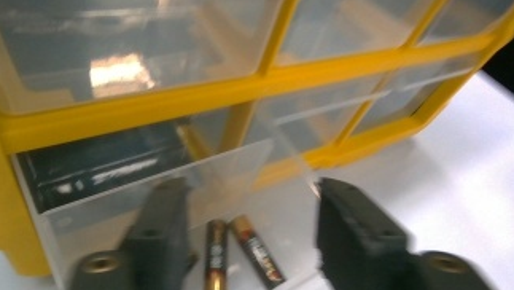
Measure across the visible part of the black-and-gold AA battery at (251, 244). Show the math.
Actual size ~ 4.8 cm
Endpoints: (235, 218), (276, 284)
Size in pixels = sqrt((276 - 235)**2 + (284 - 218)**2) = 78 px
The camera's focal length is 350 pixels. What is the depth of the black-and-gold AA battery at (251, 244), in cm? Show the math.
Distance from the camera = focal length * actual size / size in pixels = 350 * 4.8 / 78 = 21.5 cm
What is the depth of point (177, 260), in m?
0.086
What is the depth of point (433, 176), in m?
0.352
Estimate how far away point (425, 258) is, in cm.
7.0
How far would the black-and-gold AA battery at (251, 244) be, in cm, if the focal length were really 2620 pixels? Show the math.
Distance from the camera = focal length * actual size / size in pixels = 2620 * 4.8 / 78 = 161.2 cm
